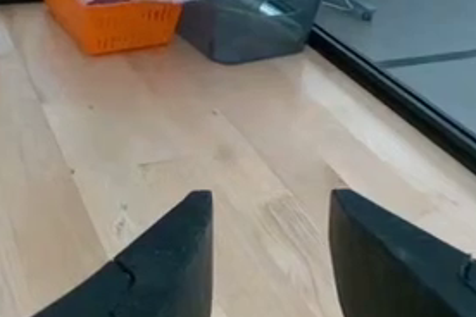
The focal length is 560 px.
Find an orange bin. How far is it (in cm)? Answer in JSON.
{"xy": [121, 26], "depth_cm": 52.0}
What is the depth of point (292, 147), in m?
0.448
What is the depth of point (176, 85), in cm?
50.6
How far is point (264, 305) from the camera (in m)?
0.311
